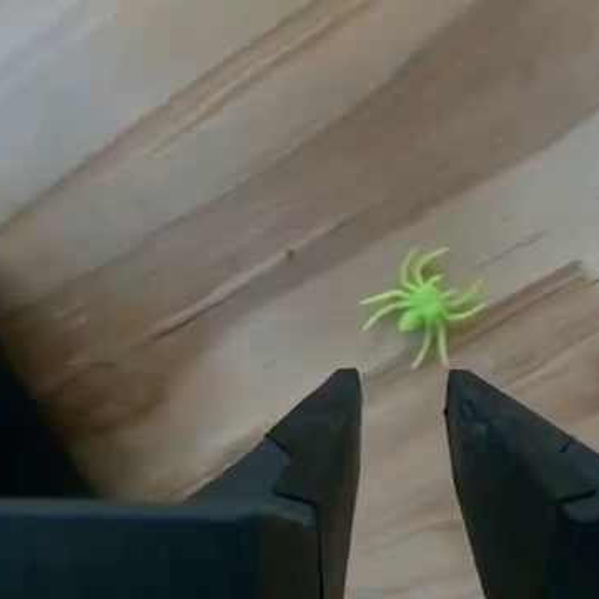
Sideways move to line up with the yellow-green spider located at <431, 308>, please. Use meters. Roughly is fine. Right: 0.01 m
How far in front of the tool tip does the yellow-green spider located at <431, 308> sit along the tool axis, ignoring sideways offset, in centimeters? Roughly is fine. Around 5 cm
